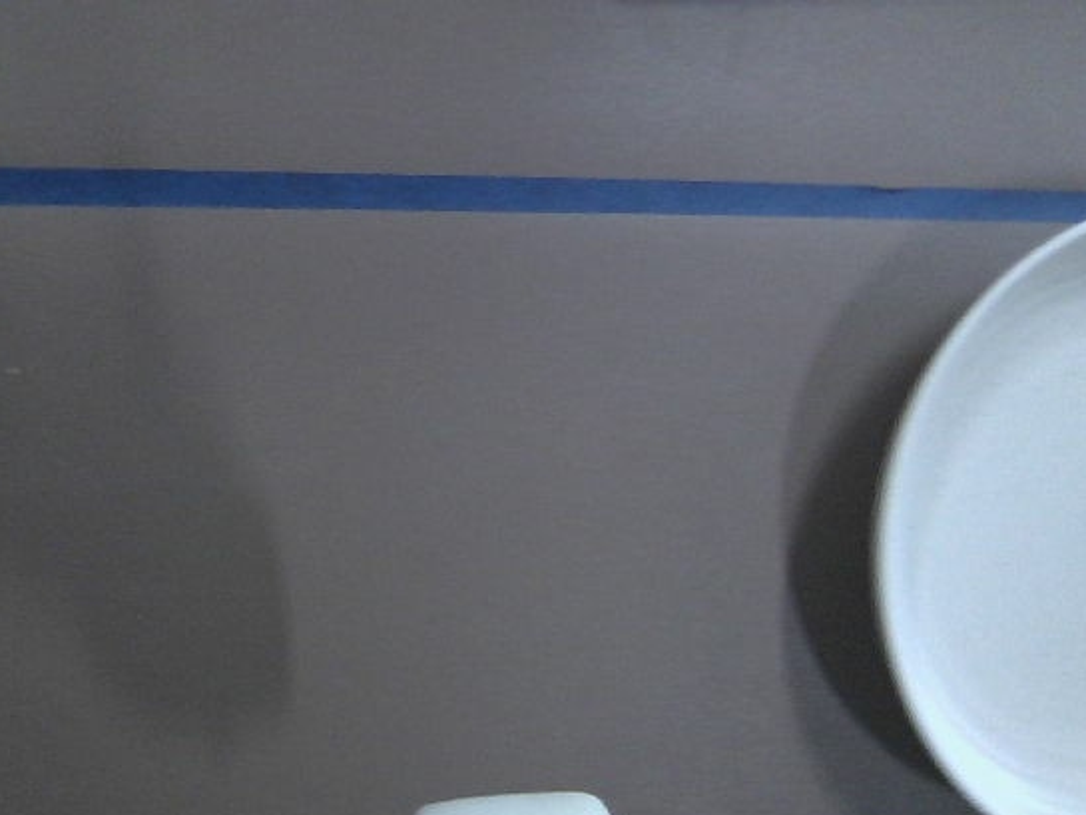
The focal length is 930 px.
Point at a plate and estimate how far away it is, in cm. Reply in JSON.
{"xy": [985, 507], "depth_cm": 28.3}
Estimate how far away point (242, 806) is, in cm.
25.1
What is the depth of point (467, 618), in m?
0.26
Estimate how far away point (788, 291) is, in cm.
27.6
